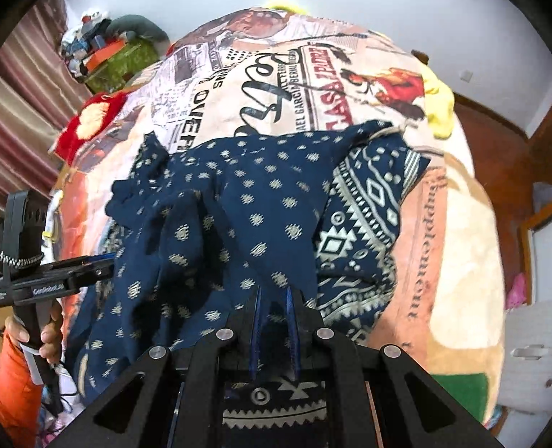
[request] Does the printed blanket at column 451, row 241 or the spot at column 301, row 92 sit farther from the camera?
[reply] I think the spot at column 301, row 92.
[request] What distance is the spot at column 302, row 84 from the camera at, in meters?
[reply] It's about 0.287 meters away.
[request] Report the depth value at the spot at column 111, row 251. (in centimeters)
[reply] It's 28.3 centimeters away.
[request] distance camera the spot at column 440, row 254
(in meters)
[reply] Roughly 0.172 meters from the viewpoint.
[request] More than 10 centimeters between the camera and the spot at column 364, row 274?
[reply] yep
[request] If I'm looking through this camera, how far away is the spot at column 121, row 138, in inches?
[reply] The depth is 15.5 inches.
